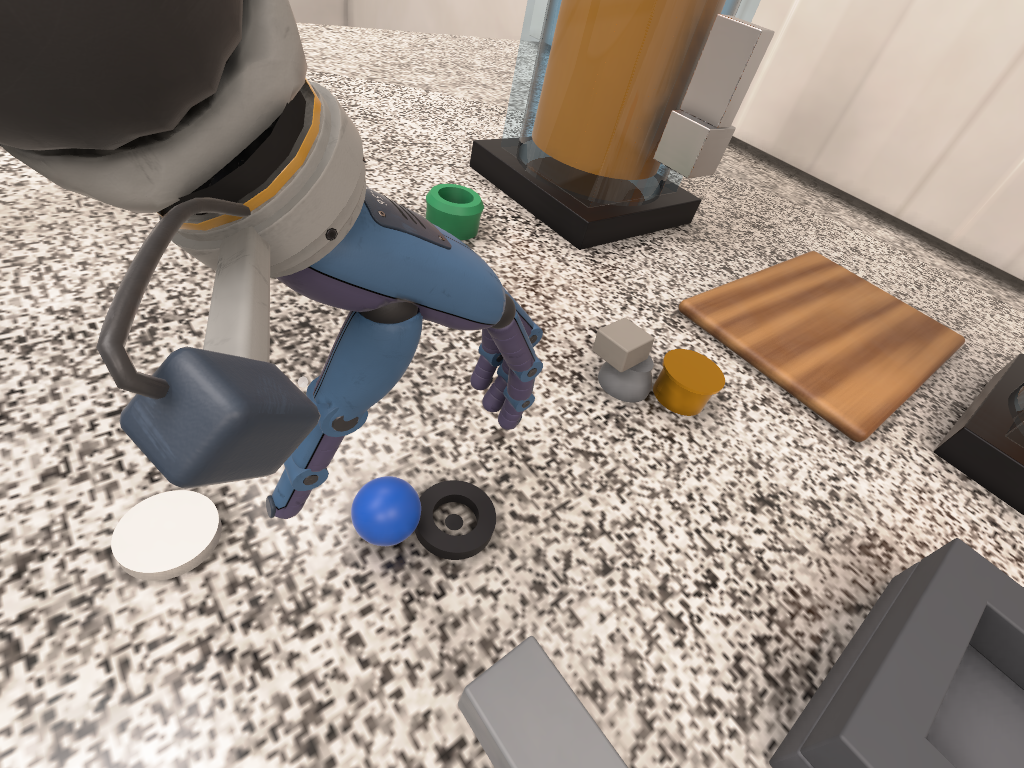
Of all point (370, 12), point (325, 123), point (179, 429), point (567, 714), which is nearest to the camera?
point (179, 429)

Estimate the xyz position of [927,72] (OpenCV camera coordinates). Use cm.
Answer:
(73.6, -55.2, 90.7)

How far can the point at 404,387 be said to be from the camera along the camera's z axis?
439mm

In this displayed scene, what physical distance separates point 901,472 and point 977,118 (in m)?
0.785

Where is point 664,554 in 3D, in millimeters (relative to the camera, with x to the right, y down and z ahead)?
(111, 124, 374)

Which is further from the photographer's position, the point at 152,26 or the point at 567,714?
the point at 567,714

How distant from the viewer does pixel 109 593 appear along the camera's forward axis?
0.283 metres

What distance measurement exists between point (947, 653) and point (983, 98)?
3.338 ft

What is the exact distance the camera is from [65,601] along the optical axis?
276mm

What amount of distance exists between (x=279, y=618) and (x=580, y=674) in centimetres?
17.7

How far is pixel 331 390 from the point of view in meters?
0.207

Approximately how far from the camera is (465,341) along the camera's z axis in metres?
0.499

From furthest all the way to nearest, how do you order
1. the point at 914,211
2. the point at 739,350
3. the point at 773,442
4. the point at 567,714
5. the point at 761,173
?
1. the point at 761,173
2. the point at 914,211
3. the point at 739,350
4. the point at 773,442
5. the point at 567,714

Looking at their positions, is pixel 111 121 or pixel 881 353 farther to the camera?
pixel 881 353

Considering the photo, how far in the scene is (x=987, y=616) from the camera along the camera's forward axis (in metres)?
0.323

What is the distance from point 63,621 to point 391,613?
168 millimetres

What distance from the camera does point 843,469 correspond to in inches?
18.90

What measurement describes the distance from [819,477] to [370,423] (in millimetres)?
400

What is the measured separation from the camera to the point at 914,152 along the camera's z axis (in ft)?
3.134

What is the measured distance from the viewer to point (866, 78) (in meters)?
0.975

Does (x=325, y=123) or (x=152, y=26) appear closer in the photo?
(x=152, y=26)

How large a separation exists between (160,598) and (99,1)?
0.300m

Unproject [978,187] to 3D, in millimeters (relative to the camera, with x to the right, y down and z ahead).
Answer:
(823, -347, 903)
